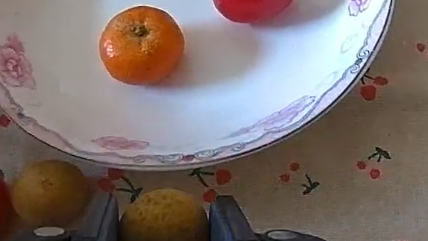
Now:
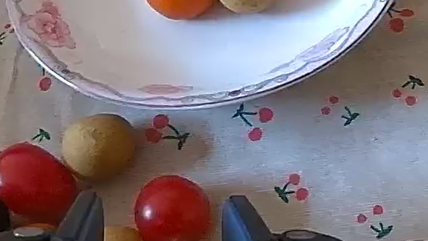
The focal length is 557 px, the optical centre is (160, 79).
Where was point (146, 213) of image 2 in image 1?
out of view
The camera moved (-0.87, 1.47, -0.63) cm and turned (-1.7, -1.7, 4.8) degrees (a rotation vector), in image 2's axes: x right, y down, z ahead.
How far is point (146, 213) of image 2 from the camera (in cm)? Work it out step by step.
In image 1: out of view, so can't triangulate
Depth ≈ 19.5 cm
